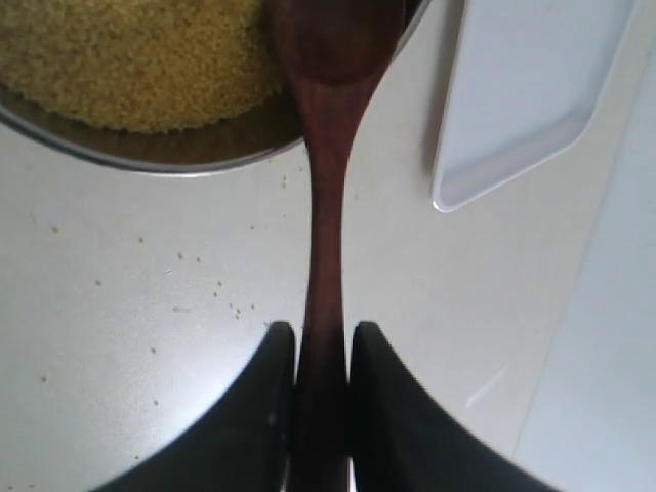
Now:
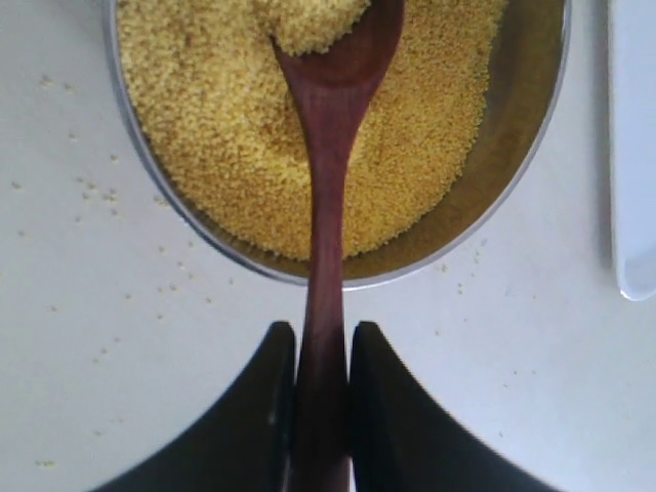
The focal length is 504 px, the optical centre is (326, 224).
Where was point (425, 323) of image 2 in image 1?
[244, 217]
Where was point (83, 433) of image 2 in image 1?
out of view
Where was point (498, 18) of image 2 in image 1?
out of view
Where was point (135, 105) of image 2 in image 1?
out of view
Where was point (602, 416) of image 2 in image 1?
[399, 310]
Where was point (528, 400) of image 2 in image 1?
hidden
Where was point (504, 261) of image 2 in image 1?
hidden
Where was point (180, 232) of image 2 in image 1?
out of view
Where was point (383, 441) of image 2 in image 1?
on the gripper
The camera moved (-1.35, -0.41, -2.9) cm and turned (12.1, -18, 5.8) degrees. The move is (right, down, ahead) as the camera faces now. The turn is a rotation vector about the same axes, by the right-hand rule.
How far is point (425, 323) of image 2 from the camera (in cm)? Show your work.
In image 1: (244, 217)
Lens distortion: small
Without the rotation = (244, 217) rotated by (-12.1, 18, -5.8) degrees = (409, 326)
Shift in x = 409 - 425 = -16 px
Pixels from centre = 409 - 326 = 83 px
Depth = (focal length · move right - pixels from centre · move ahead) / shift = (504 · (-1.35) - 83 · (-2.9)) / (-16) = (-680.4 - (-240.7)) / (-16) = -439.7 / (-16) = 27.5 cm
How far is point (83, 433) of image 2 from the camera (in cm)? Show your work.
In image 1: out of view, so can't triangulate
Depth ≈ 20.2 cm
